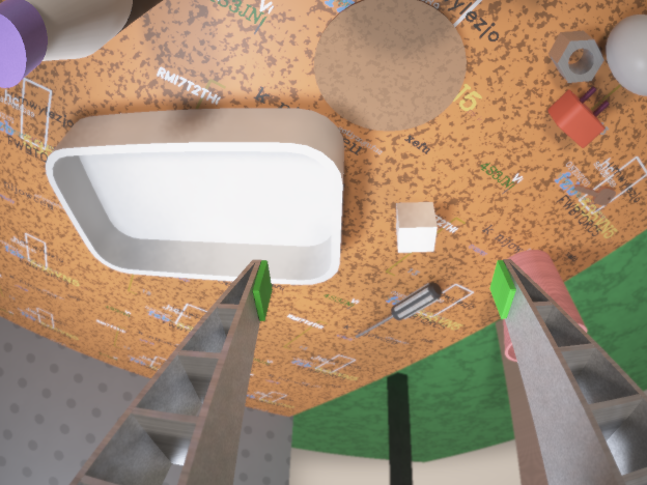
How far into the scene is the nut at pixel column 584, row 63, counting from the camera?
Along the camera's viewing axis, the nut at pixel column 584, row 63 is 21.2 centimeters out.
how far away is the nut at pixel column 584, row 63 from the surface at column 136, row 230
A straight line from the surface at column 136, row 230 to the nut at pixel column 584, row 63 would be 43.2 centimeters long.
In terms of distance from the camera, does the charger at pixel column 578, row 117 exceed the ball at pixel column 645, row 55?
Yep.
What's the range from the camera to the key at pixel column 598, row 195?
The z-distance from the camera to the key at pixel column 598, row 195 is 30.6 centimeters.
